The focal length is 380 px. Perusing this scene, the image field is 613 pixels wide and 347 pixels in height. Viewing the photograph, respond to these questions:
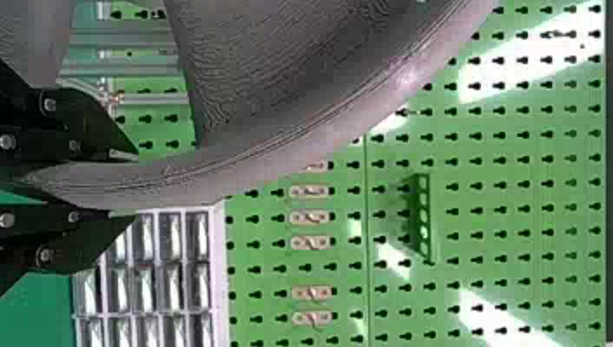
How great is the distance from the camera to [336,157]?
738 mm

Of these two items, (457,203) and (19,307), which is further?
(457,203)

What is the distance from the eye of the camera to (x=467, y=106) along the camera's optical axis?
763mm

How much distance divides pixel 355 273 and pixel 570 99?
1.832 ft

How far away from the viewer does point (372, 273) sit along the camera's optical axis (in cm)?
74.7

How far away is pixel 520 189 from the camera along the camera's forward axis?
2.540 feet

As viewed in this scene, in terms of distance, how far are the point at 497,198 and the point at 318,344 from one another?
46.3 cm

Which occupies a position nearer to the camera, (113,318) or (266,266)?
(113,318)

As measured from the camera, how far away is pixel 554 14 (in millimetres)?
778

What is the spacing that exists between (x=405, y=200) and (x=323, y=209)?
164mm

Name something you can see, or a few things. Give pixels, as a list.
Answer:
- wheel (264,150)

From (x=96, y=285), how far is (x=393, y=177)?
21.85 inches

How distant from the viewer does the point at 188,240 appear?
567 millimetres

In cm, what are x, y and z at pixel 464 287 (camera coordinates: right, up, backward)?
(31.8, -23.1, -76.5)

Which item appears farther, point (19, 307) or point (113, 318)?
point (113, 318)

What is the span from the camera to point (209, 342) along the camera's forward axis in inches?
22.06

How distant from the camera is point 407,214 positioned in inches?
29.67

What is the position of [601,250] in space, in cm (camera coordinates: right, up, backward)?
(60.4, -15.9, -78.9)
